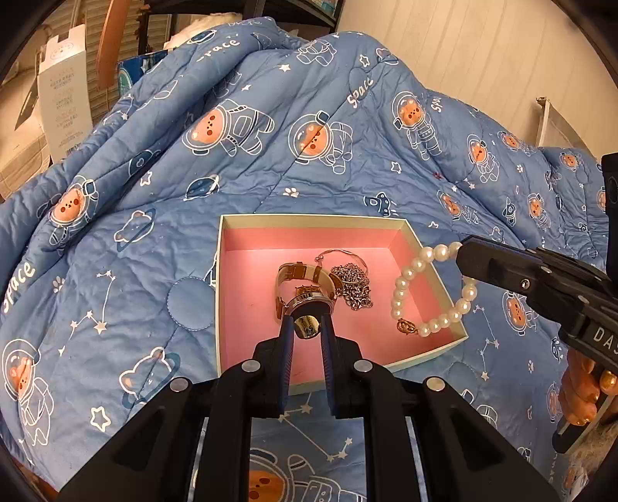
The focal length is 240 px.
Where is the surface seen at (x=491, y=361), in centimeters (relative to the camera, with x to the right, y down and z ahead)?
(22.9, 12.7, 20.9)

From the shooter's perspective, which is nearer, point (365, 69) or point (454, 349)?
point (454, 349)

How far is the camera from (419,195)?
14.67 inches

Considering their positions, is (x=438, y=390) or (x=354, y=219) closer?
(x=438, y=390)

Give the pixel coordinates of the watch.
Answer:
[304,288]

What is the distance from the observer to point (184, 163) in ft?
0.81

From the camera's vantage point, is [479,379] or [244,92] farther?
[244,92]

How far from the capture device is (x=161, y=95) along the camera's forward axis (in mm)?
199

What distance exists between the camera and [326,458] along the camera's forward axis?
129mm

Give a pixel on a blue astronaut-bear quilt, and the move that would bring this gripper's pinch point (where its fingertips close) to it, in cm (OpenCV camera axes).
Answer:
(270,154), offset (-5.2, -17.8, 16.5)

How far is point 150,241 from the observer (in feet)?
0.71

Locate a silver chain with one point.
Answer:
(353, 284)

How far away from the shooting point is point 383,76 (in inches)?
11.53

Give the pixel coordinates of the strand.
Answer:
(399,295)

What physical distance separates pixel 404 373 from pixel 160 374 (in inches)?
8.20

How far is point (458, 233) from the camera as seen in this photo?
0.34 meters

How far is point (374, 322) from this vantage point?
0.22m

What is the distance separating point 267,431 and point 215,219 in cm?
22.3

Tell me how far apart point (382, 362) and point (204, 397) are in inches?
6.60

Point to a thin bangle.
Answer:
(340, 253)

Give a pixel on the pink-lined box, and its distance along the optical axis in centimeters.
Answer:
(309, 222), 22.9 centimeters

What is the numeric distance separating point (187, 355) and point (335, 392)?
14.2cm

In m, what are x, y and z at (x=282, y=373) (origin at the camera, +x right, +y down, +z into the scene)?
(-0.009, 0.040, 0.078)
